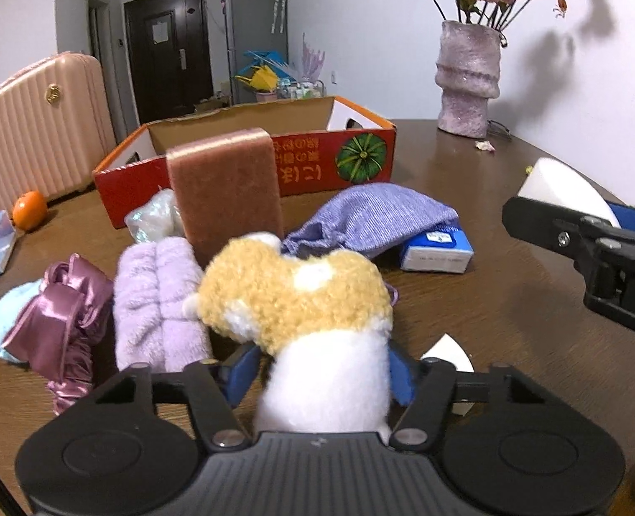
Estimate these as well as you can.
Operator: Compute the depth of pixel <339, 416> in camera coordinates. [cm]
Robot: 10.0 cm
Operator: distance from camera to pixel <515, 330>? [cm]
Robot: 18.4 cm
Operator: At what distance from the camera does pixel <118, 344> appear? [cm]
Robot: 13.8 cm
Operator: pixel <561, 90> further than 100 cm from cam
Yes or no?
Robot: no
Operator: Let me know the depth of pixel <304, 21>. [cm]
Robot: 190.7 cm
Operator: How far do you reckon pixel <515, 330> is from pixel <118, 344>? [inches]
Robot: 9.8 in
